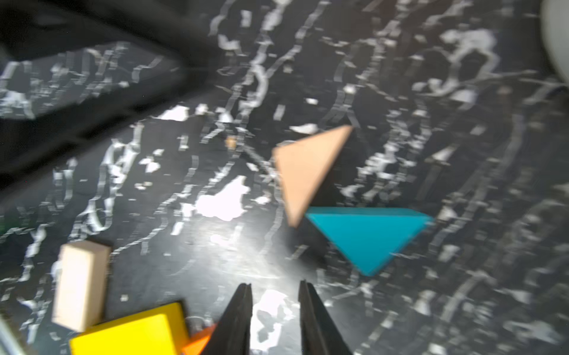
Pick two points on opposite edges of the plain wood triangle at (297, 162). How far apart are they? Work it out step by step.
Physical span ~ 3.0 cm
Edges: (274, 149), (324, 178)
Apparent span = sqrt((324 - 274)**2 + (178 - 149)**2) = 58 px
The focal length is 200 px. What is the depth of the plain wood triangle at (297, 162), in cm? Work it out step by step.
Distance from the camera = focal length * physical span / apparent span = 200 * 3.0 / 58 = 10.3 cm
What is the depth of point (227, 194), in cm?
14.5
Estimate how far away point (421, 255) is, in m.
0.12
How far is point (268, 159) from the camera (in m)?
0.14
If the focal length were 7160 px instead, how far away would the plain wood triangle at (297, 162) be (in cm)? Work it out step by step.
Distance from the camera = focal length * physical span / apparent span = 7160 * 3.0 / 58 = 370.3 cm
